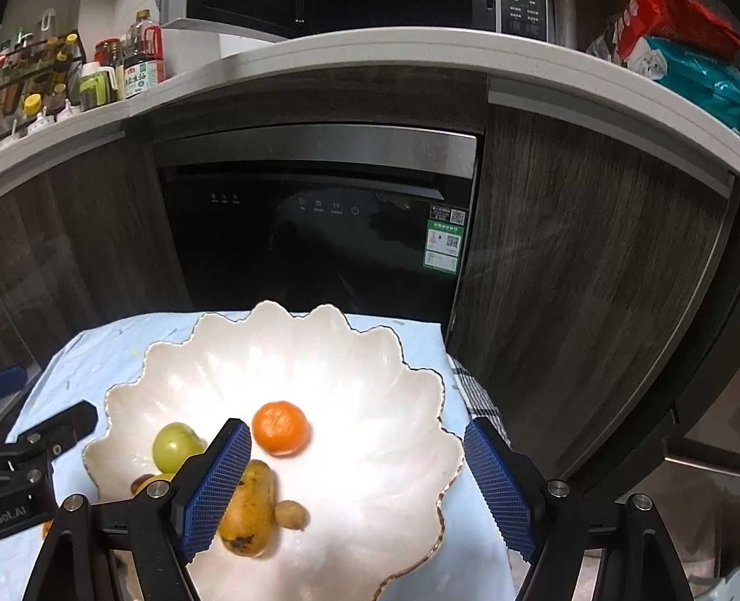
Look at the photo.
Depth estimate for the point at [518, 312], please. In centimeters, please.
39.7 cm

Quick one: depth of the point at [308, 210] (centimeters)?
44.7 cm

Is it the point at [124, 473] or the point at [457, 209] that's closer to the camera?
the point at [124, 473]

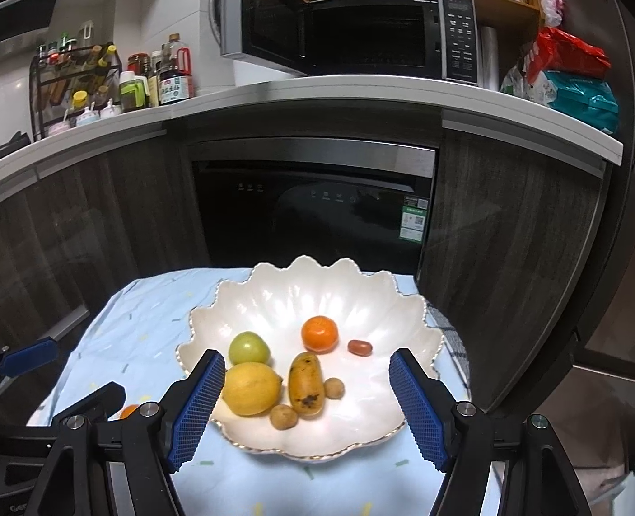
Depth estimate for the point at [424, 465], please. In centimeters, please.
19.8 cm

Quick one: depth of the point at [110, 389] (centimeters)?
11.0 cm

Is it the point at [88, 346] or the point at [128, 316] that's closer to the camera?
the point at [88, 346]

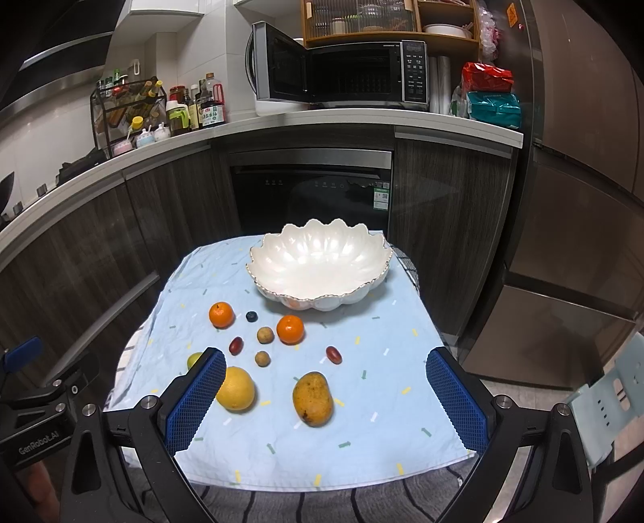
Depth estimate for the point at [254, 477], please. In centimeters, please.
21.3 cm

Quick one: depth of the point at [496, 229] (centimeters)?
56.2 cm

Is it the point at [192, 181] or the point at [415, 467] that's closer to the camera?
the point at [415, 467]

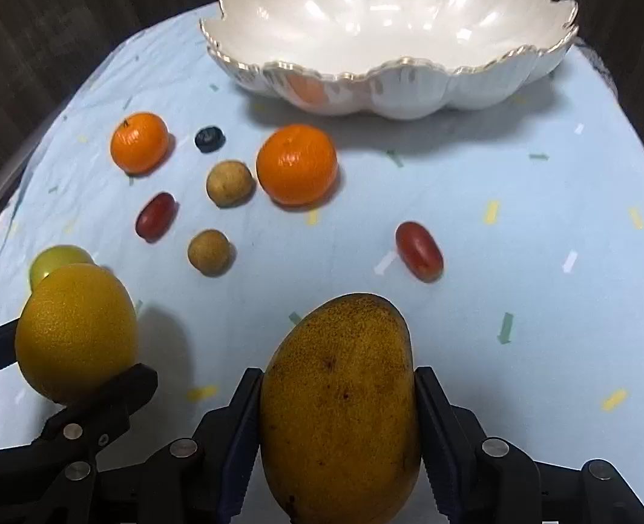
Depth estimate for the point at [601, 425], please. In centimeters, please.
11.7 cm

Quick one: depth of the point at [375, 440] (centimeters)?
8.7 cm

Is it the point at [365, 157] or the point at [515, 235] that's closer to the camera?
the point at [515, 235]

